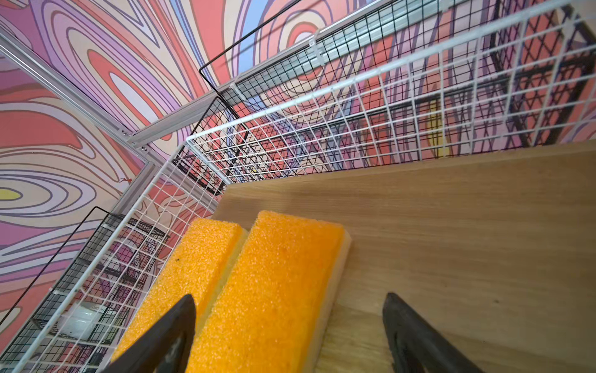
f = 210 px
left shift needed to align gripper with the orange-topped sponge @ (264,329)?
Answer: yep
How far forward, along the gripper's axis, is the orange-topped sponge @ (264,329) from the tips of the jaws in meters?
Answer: 0.006
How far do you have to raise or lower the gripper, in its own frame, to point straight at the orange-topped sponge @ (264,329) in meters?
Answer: down 0.028
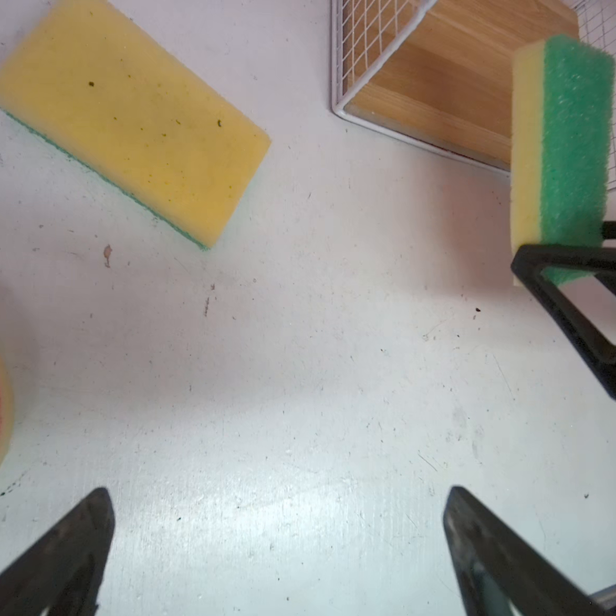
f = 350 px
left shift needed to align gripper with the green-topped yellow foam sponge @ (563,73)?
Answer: nope
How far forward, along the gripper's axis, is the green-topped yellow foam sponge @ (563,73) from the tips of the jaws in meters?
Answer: 0.163
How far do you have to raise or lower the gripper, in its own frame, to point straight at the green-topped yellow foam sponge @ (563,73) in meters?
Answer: up 0.109
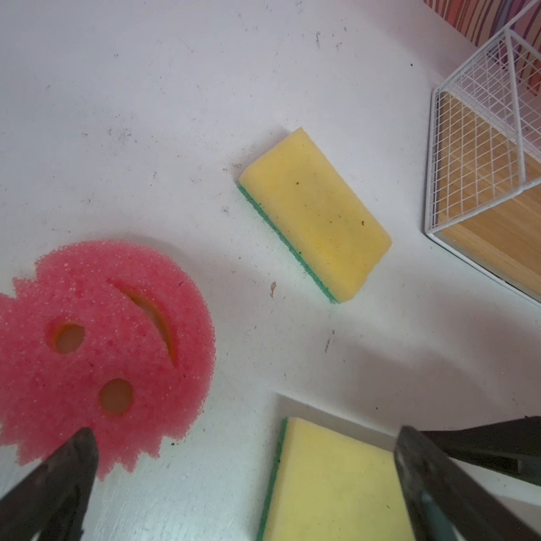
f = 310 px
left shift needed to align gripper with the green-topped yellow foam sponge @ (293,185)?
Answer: nope
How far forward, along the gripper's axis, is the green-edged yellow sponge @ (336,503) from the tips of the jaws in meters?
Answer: 0.039
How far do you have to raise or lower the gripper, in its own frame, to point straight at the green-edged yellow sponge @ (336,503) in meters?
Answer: down 0.103
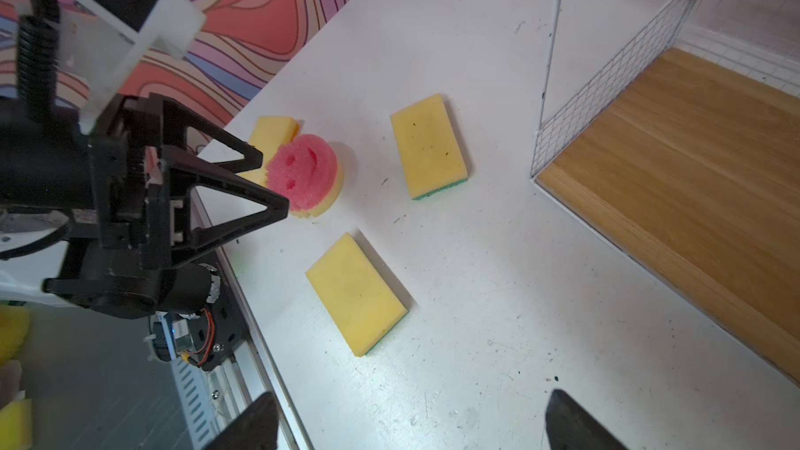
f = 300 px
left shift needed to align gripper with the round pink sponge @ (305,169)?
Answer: yep
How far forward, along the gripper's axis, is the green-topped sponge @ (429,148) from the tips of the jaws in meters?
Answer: 0.301
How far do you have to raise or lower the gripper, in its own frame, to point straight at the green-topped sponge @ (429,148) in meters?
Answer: up 0.018
